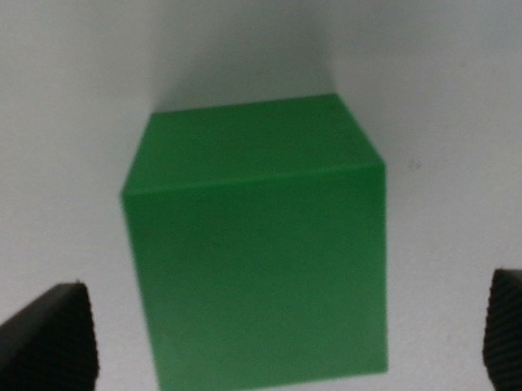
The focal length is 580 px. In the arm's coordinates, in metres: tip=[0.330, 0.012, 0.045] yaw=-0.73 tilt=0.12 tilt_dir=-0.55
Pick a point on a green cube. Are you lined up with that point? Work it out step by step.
Green cube: at (259, 247)
Going straight down, the gripper lands at: (298, 344)
Offset right in the picture ~ -0.009 m
Offset up in the picture ~ 0.025 m
Picture right, in the arm's axes = (cos(yaw), sin(yaw)) = (cos(-0.73), sin(-0.73)) = (0.745, -0.667)
Picture up, in the arm's axes = (-sin(yaw), cos(yaw)) = (0.667, 0.745)
Move = offset right * picture right + offset up * picture up = -0.009 * (0.745, -0.667) + 0.025 * (0.667, 0.745) = (0.010, 0.025) m
Target = tip + move = (0.330, 0.012) + (0.010, 0.025) = (0.340, 0.037) m
Length of the move = sqrt(0.010**2 + 0.025**2) = 0.027 m
Lined up (within 0.02 m)? 0.027 >= 0.02, so no
